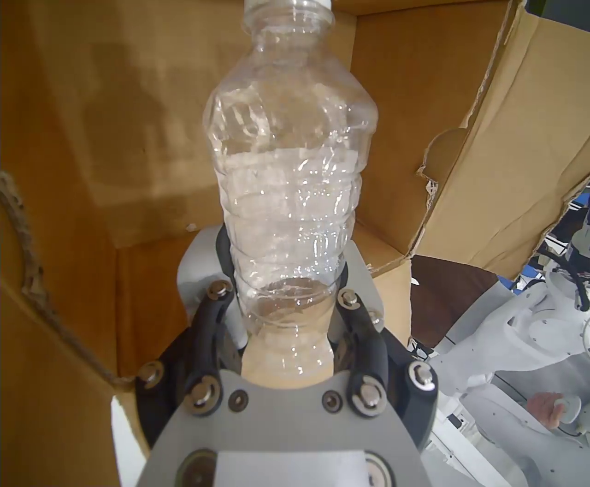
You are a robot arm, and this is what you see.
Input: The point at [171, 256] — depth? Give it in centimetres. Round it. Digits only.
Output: 22
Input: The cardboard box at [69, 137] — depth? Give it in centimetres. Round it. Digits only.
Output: 16
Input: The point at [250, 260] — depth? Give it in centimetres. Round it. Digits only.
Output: 10
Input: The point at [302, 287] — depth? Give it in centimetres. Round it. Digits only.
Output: 10
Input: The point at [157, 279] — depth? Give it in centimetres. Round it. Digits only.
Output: 20
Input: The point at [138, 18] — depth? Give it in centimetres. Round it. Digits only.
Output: 15
